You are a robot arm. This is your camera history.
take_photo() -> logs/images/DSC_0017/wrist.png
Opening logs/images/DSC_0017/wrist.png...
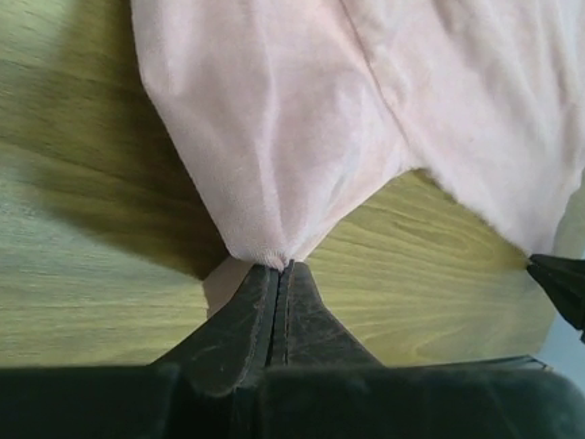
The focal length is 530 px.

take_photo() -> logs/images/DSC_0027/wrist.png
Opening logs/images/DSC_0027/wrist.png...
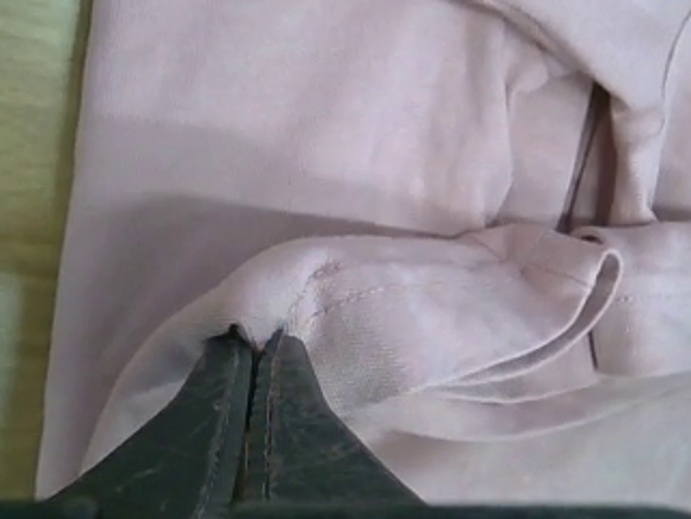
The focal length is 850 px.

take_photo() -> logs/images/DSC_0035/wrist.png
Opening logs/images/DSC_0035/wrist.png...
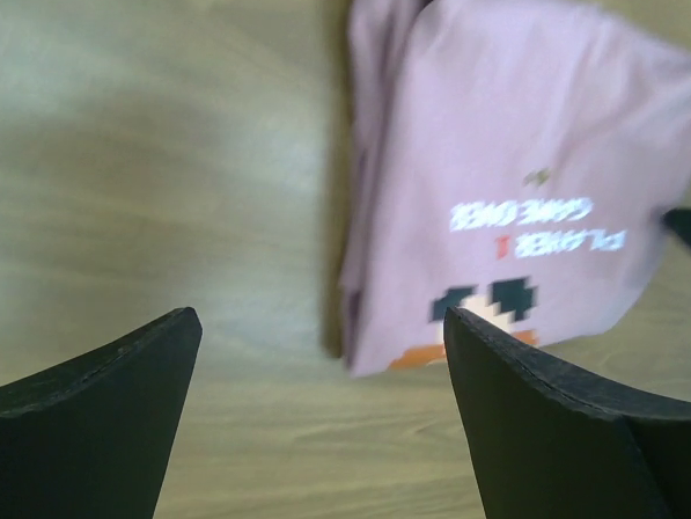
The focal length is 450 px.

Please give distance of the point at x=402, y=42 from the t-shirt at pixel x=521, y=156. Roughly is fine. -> approximately 10 cm
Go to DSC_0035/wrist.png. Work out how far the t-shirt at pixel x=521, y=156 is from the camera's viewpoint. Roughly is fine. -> approximately 27 cm
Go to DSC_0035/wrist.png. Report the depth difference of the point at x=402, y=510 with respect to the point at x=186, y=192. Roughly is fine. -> approximately 13 cm
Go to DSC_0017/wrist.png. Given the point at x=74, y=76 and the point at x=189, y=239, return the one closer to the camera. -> the point at x=74, y=76
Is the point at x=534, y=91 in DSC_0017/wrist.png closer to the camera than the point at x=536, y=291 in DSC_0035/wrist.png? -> no
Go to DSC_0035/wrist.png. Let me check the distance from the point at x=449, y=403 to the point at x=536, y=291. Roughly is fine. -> approximately 11 cm
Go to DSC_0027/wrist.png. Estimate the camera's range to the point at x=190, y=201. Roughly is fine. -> approximately 17 cm
